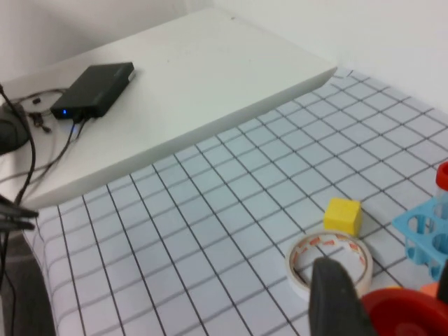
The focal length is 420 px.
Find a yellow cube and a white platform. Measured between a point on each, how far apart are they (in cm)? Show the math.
Yellow cube: pixel (343, 216), depth ≈ 47.2 cm
White platform: pixel (212, 73), depth ≈ 93.5 cm
Gap across the image ≈ 31.1 cm
Depth gap = 93.5 − 47.2 = 46.3 cm
Total distance = √(gap across the image² + depth gap²) = √(31.1² + 46.3²) = 55.8 cm
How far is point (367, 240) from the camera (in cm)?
47.5
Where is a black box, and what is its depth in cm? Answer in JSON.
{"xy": [91, 96], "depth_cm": 91.1}
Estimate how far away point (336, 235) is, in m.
0.475
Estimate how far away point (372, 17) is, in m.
0.687
